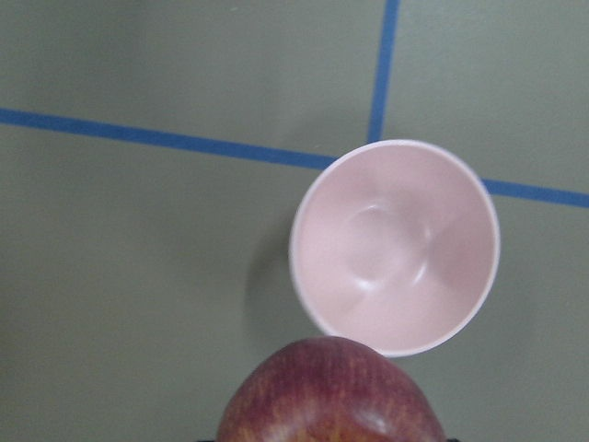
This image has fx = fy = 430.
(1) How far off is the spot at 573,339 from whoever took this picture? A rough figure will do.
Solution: 30 centimeters.
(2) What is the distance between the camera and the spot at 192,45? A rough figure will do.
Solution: Estimated at 30 centimeters.
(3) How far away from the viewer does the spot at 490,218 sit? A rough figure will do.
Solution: I'd estimate 26 centimeters.
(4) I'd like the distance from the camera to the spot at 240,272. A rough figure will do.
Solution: 30 centimeters from the camera.
